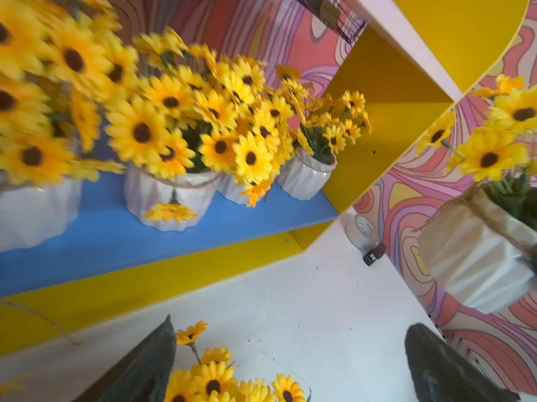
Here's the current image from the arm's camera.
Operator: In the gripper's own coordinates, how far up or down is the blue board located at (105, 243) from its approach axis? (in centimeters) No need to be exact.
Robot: It's 4cm down.
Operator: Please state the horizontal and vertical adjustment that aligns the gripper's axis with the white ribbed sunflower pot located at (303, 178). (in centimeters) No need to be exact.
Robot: Move 2cm right and 6cm down.
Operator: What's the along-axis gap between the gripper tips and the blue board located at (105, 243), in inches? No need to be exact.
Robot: Approximately 5in.
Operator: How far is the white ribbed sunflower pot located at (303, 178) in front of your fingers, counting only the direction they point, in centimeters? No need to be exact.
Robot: About 31cm along the axis.
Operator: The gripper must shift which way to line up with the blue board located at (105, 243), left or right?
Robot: Hmm, left.
